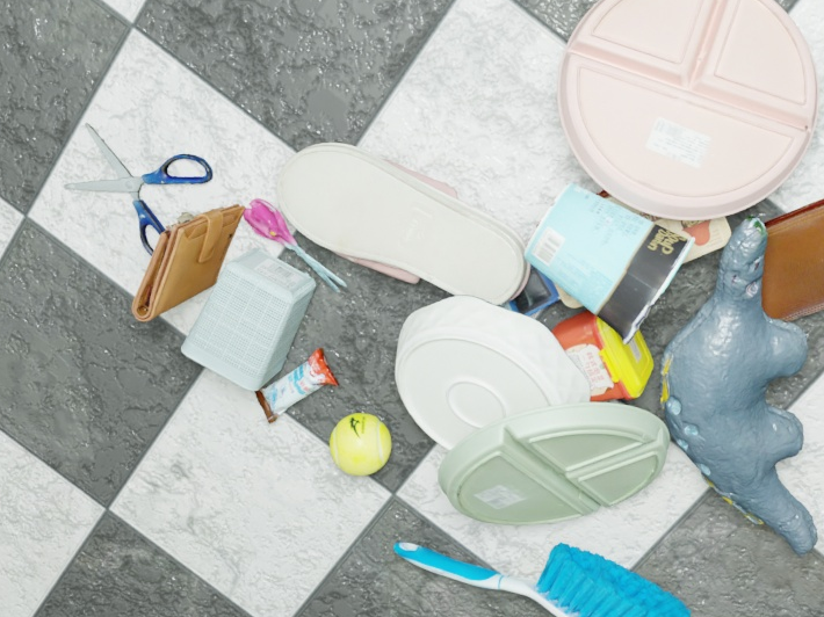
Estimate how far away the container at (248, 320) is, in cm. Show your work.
Opposite edges: (280, 259), (221, 376)
Actual size ≈ 13.4 cm
Size in pixels = √((280 - 221)² + (376 - 259)²) = 131 px
Focal length ≈ 1060 px
Distance = focal length × actual size / size in pixels = 1060 × 13.4 / 131 = 108.4 cm
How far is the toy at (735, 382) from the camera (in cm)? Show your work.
Opposite edges: (750, 217), (763, 525)
Actual size ≈ 29.3 cm
Size in pixels = √((763 - 750)² + (525 - 217)²) = 308 px
Distance = focal length × actual size / size in pixels = 1060 × 29.3 / 308 = 100.8 cm
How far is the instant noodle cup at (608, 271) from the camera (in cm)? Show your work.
Opposite edges: (545, 214), (662, 294)
Actual size ≈ 12.3 cm
Size in pixels = √((662 - 545)² + (294 - 214)²) = 142 px
Distance = focal length × actual size / size in pixels = 1060 × 12.3 / 142 = 91.8 cm
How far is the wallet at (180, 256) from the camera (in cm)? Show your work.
Opposite edges: (243, 207), (135, 319)
Actual size ≈ 15.4 cm
Size in pixels = √((243 - 135)² + (319 - 207)²) = 156 px
Distance = focal length × actual size / size in pixels = 1060 × 15.4 / 156 = 104.6 cm
